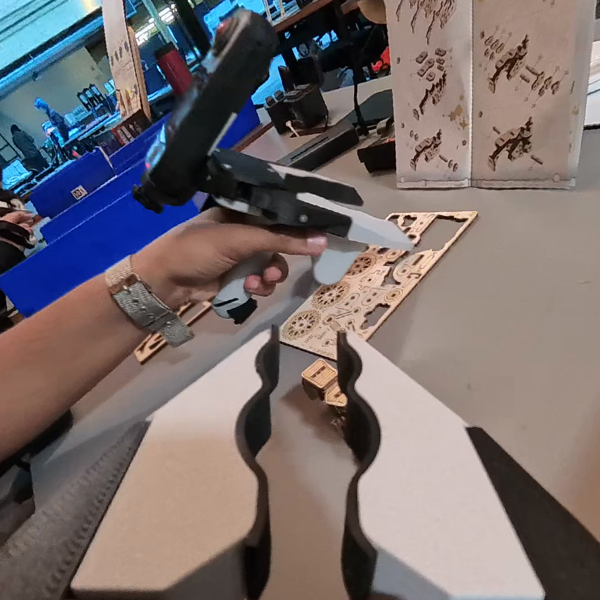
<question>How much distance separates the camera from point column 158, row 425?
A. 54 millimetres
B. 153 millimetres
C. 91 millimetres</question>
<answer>C</answer>
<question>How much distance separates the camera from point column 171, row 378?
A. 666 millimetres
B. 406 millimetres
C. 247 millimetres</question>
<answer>B</answer>
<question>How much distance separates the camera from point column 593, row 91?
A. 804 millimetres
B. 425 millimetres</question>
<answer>B</answer>
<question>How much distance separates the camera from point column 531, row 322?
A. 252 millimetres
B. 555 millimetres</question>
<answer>A</answer>
